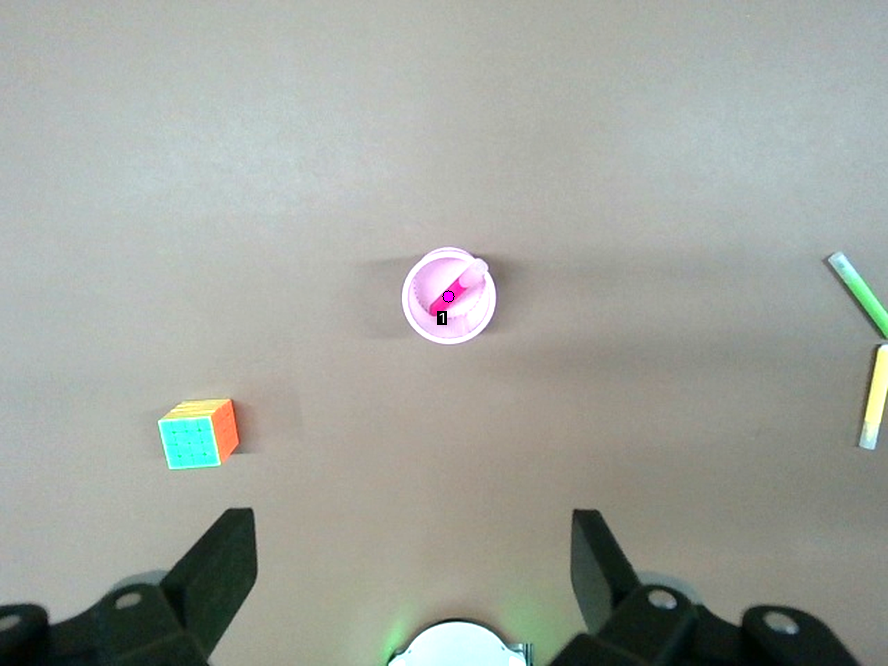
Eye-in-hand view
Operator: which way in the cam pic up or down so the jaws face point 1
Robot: up
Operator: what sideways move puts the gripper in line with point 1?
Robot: right: 1.0 centimeters
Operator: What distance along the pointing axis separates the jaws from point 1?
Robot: 40.7 centimeters
